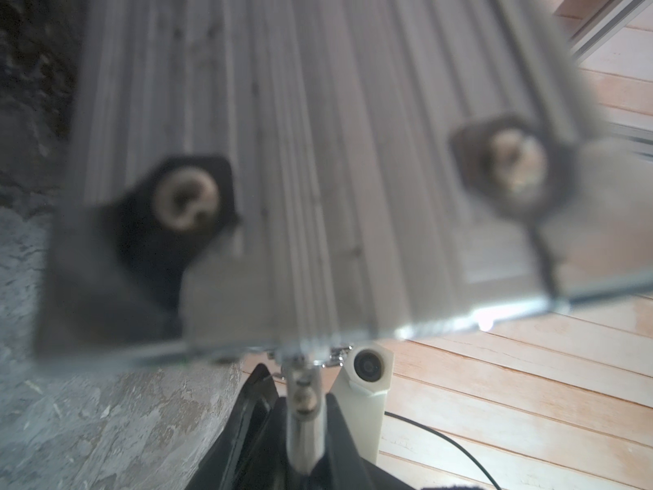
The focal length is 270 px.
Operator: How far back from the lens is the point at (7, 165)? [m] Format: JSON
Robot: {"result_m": 0.076}
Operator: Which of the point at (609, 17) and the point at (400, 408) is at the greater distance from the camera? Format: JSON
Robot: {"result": "point at (400, 408)"}
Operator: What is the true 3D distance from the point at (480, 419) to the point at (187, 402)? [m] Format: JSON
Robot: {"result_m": 0.548}
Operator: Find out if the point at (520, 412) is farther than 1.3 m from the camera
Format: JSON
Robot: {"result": false}
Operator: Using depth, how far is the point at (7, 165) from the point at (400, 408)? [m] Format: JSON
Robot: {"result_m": 0.613}
